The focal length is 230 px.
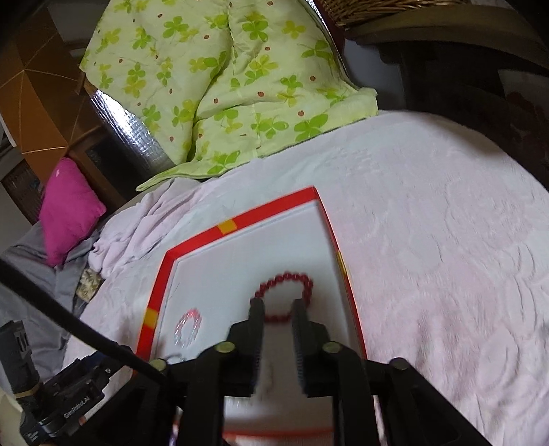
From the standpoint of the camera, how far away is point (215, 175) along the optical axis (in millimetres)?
606

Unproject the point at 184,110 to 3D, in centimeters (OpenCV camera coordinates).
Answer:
(-31.5, -40.6, 67.6)

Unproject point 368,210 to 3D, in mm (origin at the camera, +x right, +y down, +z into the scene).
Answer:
(116, -17, 262)

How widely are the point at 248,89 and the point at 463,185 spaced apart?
25.29 inches

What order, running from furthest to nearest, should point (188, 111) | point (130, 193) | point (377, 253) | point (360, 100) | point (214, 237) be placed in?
point (130, 193), point (188, 111), point (360, 100), point (214, 237), point (377, 253)

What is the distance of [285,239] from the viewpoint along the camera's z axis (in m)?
0.279

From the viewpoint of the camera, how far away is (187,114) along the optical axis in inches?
27.18

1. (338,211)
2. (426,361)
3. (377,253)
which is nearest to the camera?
(426,361)

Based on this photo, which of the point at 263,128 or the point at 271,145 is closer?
the point at 271,145

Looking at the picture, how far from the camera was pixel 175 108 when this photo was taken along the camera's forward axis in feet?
2.232

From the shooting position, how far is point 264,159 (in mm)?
522

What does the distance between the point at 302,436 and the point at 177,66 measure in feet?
3.031

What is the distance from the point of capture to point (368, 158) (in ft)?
1.134

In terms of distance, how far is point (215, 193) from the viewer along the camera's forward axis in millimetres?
512

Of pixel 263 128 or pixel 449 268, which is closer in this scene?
pixel 449 268

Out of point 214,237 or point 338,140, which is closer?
point 214,237

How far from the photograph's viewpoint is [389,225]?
0.762 ft

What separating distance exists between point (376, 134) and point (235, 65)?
0.555 m

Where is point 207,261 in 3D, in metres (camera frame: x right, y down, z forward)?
(-0.100, 0.056, 0.319)

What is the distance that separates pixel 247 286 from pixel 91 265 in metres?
0.689

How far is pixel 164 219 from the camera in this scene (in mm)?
524

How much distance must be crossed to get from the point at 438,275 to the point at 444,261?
18mm

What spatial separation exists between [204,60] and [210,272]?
712 millimetres
